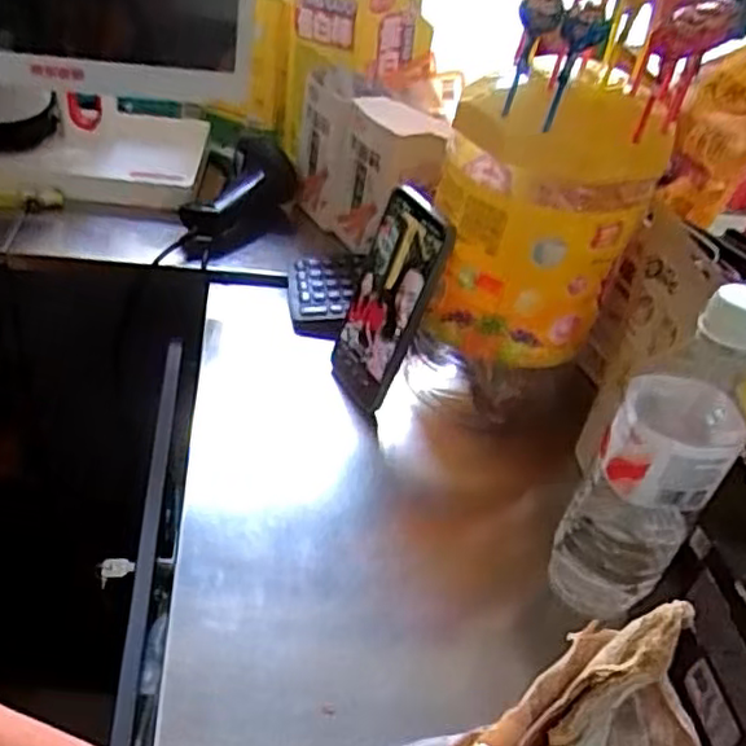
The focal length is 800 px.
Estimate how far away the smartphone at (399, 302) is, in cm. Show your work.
Opposite edges: (428, 199), (348, 398)
Real size across the view ~ 16.3 cm
Apparent size = sqrt((428 - 348)**2 + (398 - 199)**2) = 214 px
Distance = focal length * real size / apparent size = 800 * 16.3 / 214 = 60.9 cm
